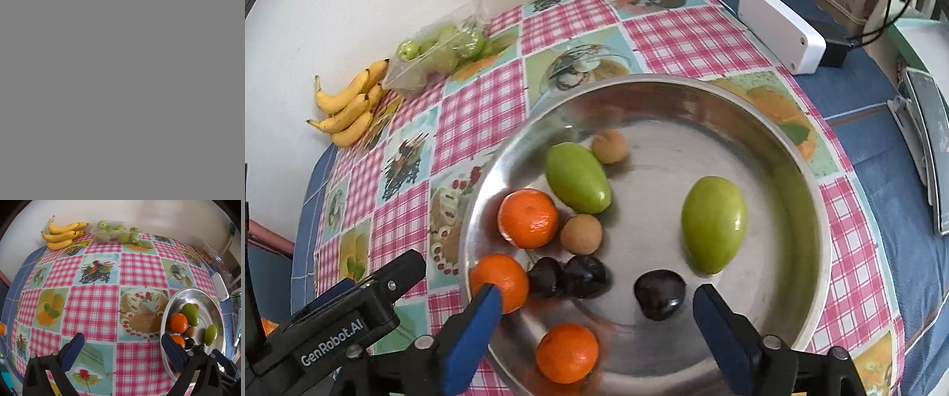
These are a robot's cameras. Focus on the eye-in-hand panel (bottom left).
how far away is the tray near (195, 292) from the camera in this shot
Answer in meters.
Approx. 0.181 m
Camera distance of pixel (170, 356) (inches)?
Approx. 3.0 in
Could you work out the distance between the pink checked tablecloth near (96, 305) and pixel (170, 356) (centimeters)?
Approx. 16.6 cm
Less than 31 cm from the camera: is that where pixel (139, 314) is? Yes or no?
Yes
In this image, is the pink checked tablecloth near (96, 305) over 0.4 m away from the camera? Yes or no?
No
